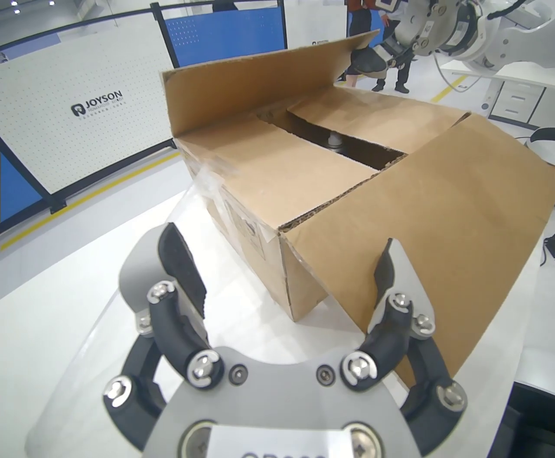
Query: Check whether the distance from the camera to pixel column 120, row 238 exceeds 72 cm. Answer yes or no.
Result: No
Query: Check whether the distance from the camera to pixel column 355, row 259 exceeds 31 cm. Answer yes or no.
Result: No
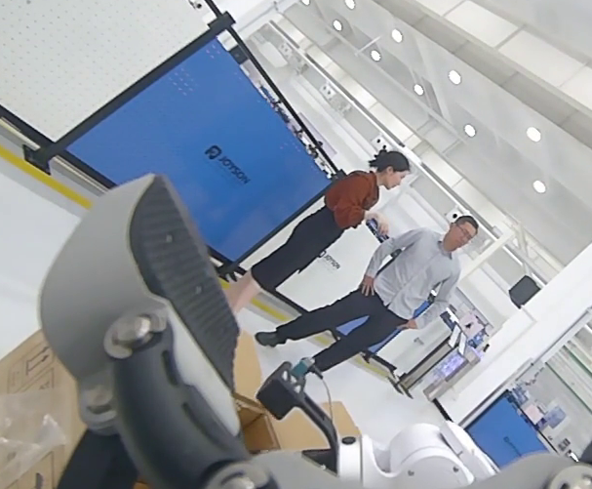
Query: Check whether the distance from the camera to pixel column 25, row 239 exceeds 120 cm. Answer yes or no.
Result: Yes
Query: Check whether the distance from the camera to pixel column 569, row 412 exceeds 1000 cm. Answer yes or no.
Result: No
